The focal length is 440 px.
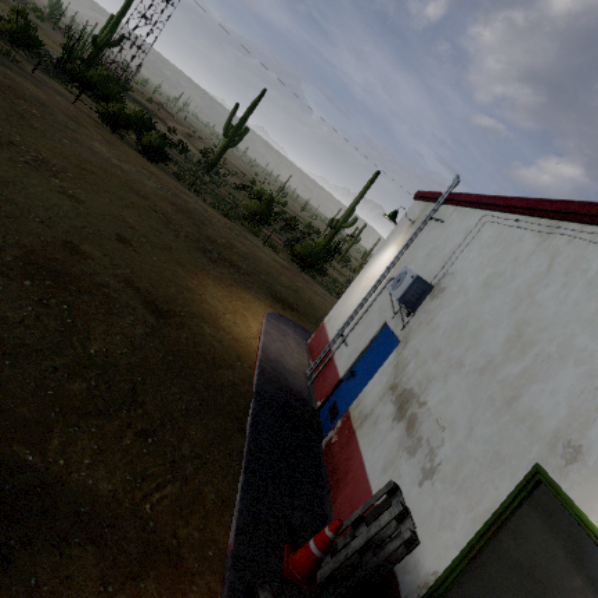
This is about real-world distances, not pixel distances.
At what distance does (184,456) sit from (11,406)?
1839mm

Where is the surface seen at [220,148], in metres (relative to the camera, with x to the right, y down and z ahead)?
(-7.12, -13.94, 40.18)

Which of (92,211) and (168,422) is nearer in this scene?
(168,422)

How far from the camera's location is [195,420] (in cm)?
596

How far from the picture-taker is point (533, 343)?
14.8 feet

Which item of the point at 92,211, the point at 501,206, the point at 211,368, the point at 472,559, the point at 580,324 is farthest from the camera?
the point at 92,211

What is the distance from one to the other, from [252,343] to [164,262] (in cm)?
286

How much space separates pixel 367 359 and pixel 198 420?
3402 mm

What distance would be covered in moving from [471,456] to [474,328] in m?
1.75

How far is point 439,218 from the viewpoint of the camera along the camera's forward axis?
899cm

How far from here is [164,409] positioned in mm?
5732

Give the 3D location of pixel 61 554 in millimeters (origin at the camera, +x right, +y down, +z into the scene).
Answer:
(-1689, 1811, 3436)

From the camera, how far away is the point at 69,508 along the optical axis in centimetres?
379

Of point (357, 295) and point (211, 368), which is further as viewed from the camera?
point (357, 295)

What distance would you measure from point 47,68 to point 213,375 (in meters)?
28.4

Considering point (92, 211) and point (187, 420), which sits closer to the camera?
point (187, 420)

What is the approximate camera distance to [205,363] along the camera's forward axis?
7.60 m

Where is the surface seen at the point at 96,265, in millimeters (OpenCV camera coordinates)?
(-3561, -633, 8000)

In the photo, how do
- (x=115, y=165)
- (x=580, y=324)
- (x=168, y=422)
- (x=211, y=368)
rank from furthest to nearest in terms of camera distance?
1. (x=115, y=165)
2. (x=211, y=368)
3. (x=168, y=422)
4. (x=580, y=324)

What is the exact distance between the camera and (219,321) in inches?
376

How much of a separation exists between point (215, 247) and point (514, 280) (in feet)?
36.4

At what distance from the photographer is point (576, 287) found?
14.5ft

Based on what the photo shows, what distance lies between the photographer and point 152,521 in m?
4.25
